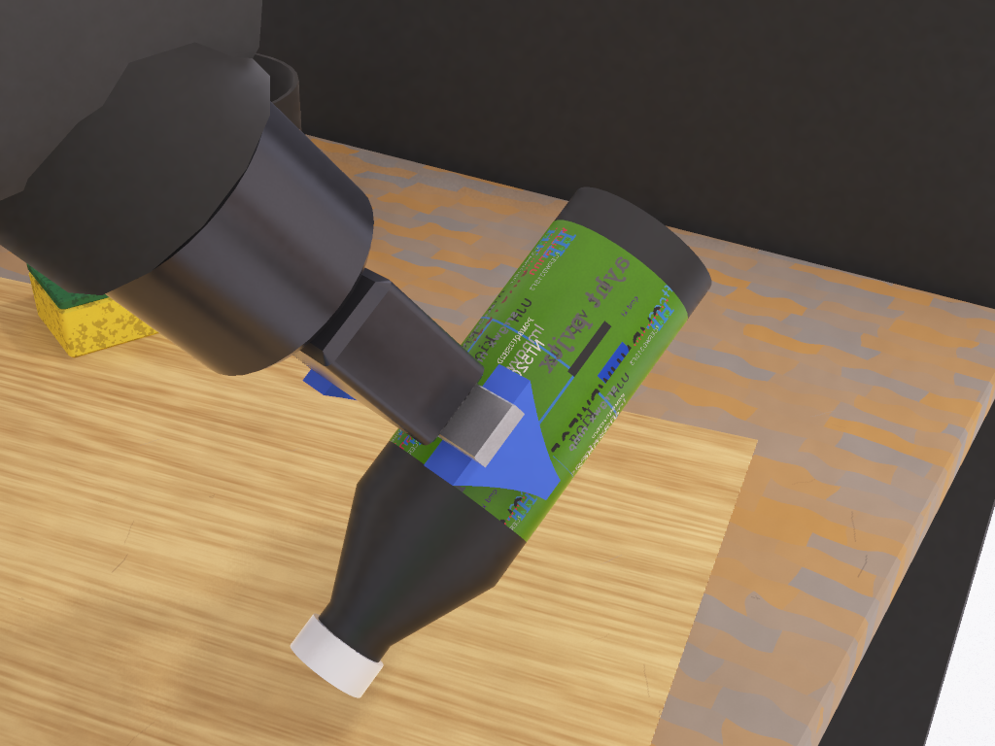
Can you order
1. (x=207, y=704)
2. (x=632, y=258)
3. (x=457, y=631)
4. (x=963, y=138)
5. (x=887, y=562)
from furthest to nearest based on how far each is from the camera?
1. (x=963, y=138)
2. (x=887, y=562)
3. (x=457, y=631)
4. (x=207, y=704)
5. (x=632, y=258)

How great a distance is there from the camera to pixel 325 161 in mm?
320

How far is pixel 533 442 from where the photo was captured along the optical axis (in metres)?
0.362

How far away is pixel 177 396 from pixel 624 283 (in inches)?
13.10

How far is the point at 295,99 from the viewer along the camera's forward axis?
31.47 inches

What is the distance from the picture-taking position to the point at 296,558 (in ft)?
1.729

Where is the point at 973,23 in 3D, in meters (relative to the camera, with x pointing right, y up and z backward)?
(0.275, 0.202, -0.676)

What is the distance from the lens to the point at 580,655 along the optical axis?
0.477 meters

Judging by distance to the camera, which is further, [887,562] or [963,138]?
[963,138]

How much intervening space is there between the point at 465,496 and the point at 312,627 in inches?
2.77

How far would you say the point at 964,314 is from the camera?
28.61 inches

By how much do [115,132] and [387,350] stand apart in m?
0.096

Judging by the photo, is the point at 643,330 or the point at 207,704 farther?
the point at 207,704

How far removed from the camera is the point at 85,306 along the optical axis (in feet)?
2.172

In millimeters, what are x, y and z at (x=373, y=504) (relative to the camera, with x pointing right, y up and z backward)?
(-41, -44, -387)

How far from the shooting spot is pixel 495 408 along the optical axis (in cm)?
34.1

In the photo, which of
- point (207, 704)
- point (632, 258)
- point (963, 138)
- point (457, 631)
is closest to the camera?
point (632, 258)

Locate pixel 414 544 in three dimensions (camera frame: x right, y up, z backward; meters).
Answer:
(-0.027, -0.056, -0.379)

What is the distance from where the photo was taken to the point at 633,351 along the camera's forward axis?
0.396 m

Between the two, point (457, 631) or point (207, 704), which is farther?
point (457, 631)

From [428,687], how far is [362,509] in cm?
10.7

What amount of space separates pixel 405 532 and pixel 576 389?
73 millimetres

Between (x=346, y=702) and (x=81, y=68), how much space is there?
28.5 centimetres
